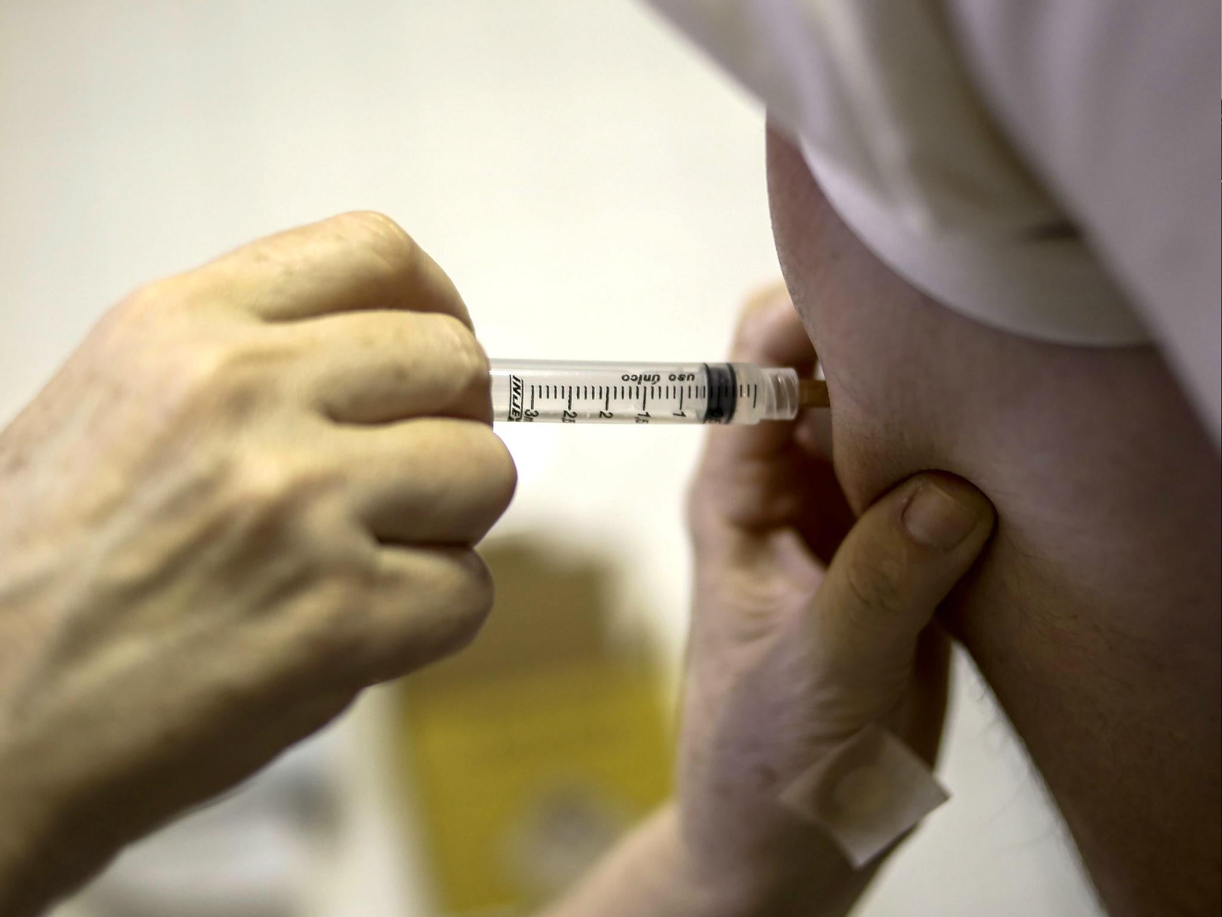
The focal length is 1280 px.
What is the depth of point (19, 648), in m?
0.19
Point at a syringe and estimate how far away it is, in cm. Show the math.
Pixel: (648, 391)
Edge pixels: (494, 389), (826, 394)
Size in the image = sqrt((826 - 494)^2 + (394 - 389)^2) = 332 px
True size: about 6.3 cm
Distance = focal length * true size / size in the image = 1280 * 6.3 / 332 = 24.3 cm
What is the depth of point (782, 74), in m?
0.14
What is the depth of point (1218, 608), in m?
0.17
